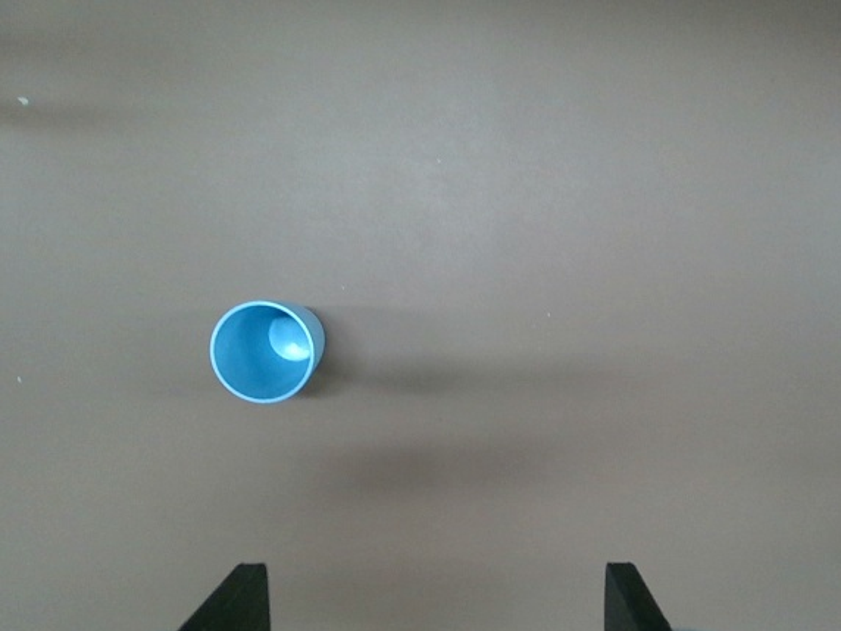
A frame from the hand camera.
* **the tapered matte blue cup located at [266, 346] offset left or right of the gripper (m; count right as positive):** -0.184
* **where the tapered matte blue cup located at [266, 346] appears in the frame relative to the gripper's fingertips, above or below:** above
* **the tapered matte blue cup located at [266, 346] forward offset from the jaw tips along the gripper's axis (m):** 0.368
